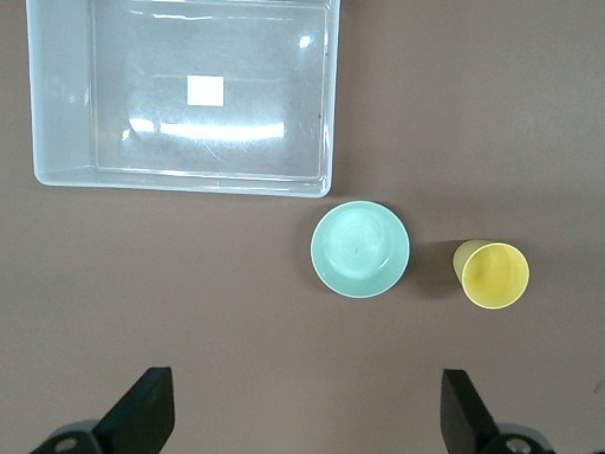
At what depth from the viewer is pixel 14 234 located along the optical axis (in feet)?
2.054

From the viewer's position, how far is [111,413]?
124 mm

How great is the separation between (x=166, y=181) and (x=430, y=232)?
33.7 centimetres

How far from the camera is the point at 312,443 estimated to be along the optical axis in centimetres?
64.2

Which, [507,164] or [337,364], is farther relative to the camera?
[337,364]

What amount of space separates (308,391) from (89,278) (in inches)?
13.07

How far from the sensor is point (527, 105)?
551 mm

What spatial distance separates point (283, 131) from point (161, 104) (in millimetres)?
156

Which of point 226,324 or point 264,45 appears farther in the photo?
point 226,324

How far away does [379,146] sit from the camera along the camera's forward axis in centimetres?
57.4

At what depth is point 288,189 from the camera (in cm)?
54.0

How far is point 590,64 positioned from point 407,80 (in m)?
0.228

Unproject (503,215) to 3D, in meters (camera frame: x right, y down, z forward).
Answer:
(0.261, -0.015, 0.575)

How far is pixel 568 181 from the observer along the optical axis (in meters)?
0.561

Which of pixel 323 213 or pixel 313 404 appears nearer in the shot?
pixel 323 213

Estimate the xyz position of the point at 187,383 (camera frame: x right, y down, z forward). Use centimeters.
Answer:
(-15.7, 21.5, 64.1)

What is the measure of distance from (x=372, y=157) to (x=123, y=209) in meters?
0.329

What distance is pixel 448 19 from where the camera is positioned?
543mm

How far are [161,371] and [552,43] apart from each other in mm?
591

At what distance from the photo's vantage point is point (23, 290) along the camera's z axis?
2.090 ft

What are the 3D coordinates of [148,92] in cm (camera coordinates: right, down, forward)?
(-19.2, -16.8, 58.5)
